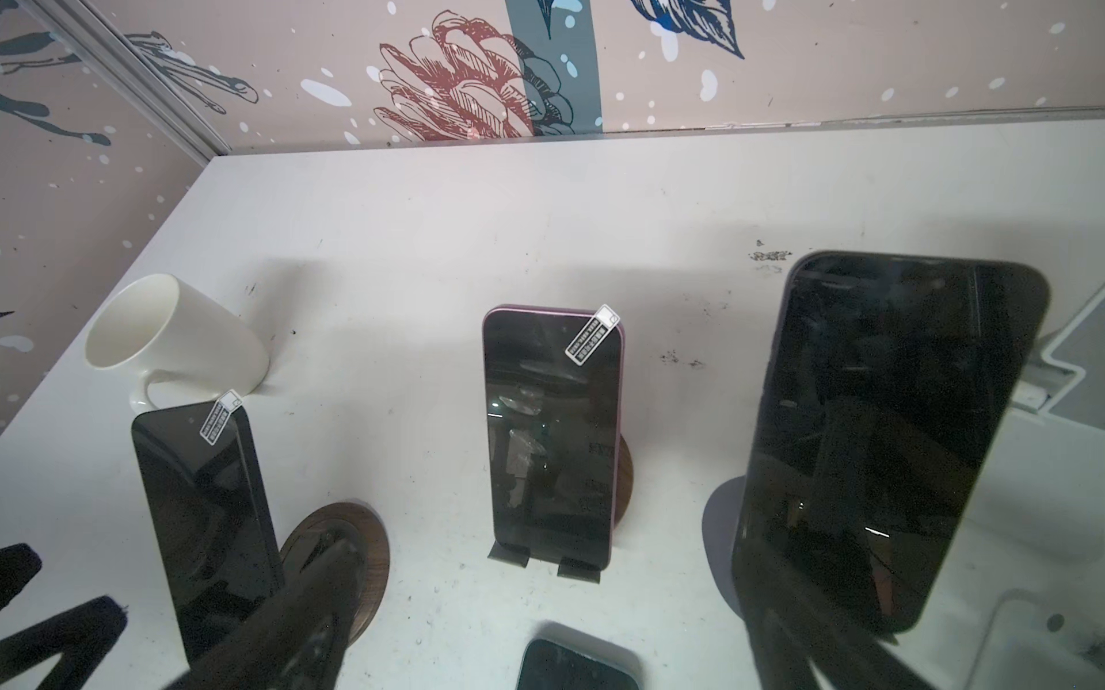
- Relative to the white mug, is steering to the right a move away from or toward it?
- away from
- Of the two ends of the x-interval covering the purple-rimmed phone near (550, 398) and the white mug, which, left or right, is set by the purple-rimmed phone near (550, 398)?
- right
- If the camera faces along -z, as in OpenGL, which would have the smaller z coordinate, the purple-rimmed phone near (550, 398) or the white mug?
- the white mug
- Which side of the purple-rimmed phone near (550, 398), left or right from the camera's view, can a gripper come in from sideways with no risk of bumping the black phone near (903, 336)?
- left
